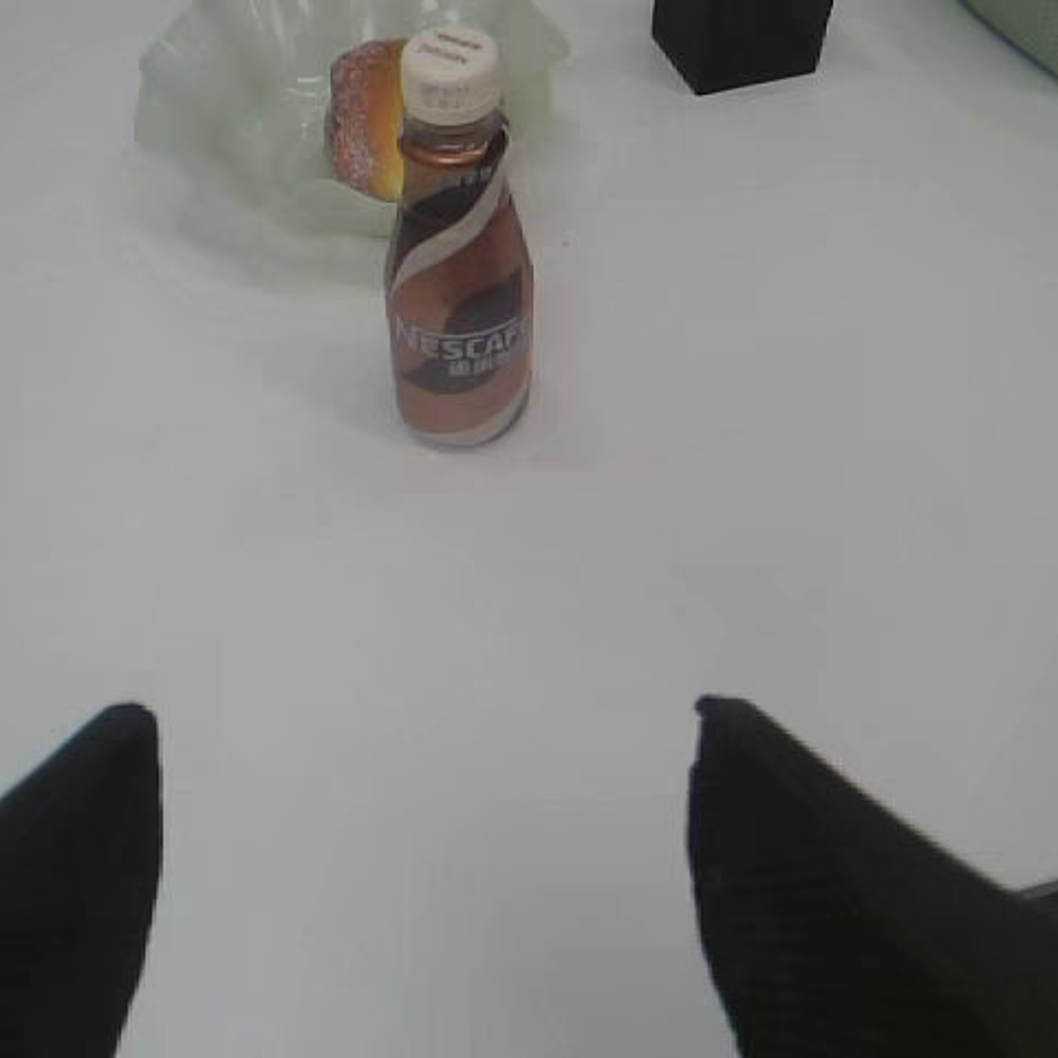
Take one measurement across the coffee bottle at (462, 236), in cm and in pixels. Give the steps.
Real span ≈ 4.7 cm
Edge pixels: (393, 236), (523, 236)
Apparent span = 523 - 393 = 130 px
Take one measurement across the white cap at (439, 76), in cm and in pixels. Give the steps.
Real span ≈ 3.1 cm
Edge pixels: (402, 76), (501, 76)
Apparent span = 501 - 402 = 99 px
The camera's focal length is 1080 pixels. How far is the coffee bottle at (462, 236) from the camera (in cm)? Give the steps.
Distance = focal length * real span / apparent span = 1080 * 4.7 / 130 = 39.0 cm
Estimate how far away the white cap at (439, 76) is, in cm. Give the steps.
Distance = focal length * real span / apparent span = 1080 * 3.1 / 99 = 33.8 cm
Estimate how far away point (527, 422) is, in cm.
46.2
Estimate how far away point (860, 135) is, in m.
0.571
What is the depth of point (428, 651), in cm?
39.5
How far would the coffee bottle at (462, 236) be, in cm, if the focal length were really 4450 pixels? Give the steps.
Distance = focal length * real span / apparent span = 4450 * 4.7 / 130 = 160.9 cm
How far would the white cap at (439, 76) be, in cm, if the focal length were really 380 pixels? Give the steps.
Distance = focal length * real span / apparent span = 380 * 3.1 / 99 = 11.9 cm
